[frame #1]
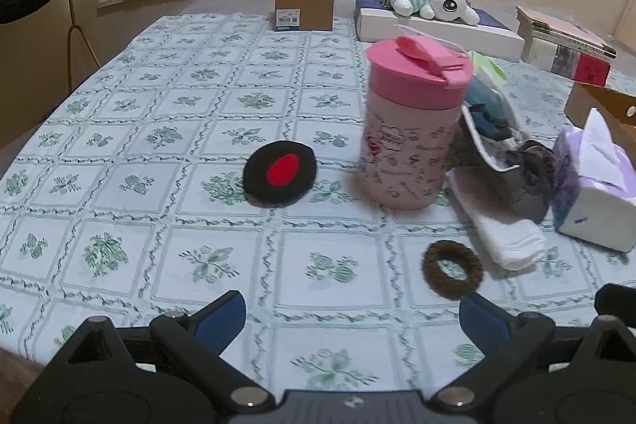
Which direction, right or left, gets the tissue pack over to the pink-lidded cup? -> Left.
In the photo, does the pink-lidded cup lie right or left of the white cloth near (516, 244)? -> Left.
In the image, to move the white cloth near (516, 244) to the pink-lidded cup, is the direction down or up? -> Up.
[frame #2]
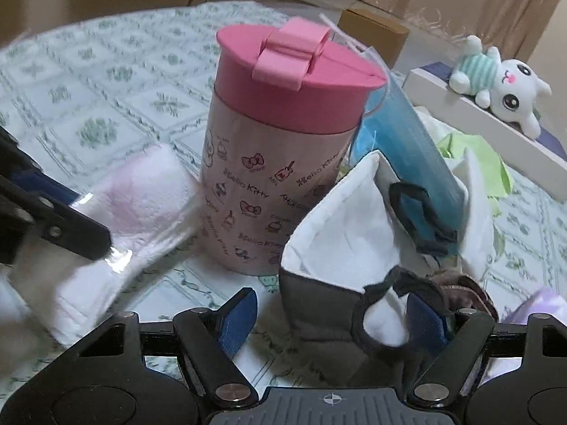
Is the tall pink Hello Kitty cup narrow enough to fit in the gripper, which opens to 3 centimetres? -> Nope.
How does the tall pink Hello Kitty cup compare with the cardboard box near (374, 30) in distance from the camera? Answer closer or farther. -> Closer.
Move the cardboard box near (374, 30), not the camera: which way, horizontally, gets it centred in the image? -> Left.
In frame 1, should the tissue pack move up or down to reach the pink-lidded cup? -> Up.
